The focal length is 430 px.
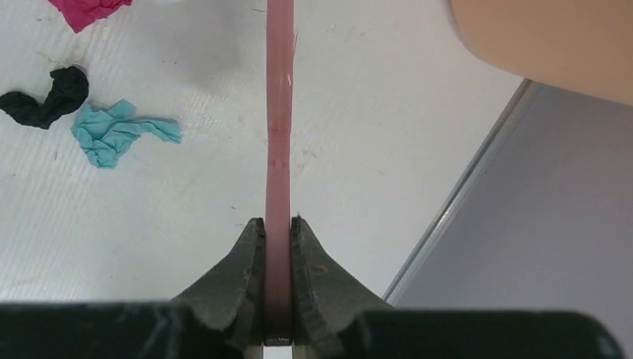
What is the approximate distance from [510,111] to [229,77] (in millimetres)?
324

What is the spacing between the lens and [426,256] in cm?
52.9

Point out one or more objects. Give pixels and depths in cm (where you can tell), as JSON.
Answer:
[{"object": "teal scrap", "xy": [119, 130], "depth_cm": 31.7}, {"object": "pink brush", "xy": [279, 112]}]

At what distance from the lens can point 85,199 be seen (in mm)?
335

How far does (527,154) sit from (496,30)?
0.20 meters

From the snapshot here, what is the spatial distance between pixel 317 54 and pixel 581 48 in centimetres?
19.5

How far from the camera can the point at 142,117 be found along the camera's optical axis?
32.9 cm

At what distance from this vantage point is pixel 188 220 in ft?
1.24

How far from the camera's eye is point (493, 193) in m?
0.53

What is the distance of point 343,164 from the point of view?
0.42m

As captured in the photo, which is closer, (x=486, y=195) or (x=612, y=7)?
(x=612, y=7)

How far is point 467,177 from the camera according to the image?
505 mm

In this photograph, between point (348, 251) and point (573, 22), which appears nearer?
point (573, 22)

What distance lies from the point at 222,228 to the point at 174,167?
0.08 metres

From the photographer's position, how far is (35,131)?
0.993 ft

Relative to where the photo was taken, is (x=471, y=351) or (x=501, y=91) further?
(x=501, y=91)

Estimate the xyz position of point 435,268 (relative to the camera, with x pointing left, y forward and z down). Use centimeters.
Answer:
(-14.9, 54.9, 11.2)

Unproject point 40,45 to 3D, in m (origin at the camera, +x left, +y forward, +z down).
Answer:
(0.199, 0.284, -0.096)
